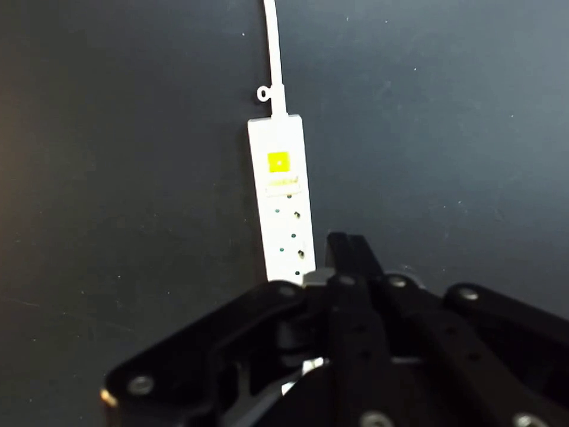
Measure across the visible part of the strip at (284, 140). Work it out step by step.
Physical size ≈ 5.4 cm
Endpoints: (249, 144), (304, 139)
Size in the image = √((304 - 249)² + (144 - 139)²) = 55 px
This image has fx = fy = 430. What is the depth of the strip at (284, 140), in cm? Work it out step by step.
Depth = focal length × physical size / size in the image = 430 × 5.4 / 55 = 42.2 cm
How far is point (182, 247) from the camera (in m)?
0.469
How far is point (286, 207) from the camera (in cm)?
45.0
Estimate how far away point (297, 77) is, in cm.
42.4
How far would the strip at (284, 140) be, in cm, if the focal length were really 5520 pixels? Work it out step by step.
Depth = focal length × physical size / size in the image = 5520 × 5.4 / 55 = 542.0 cm
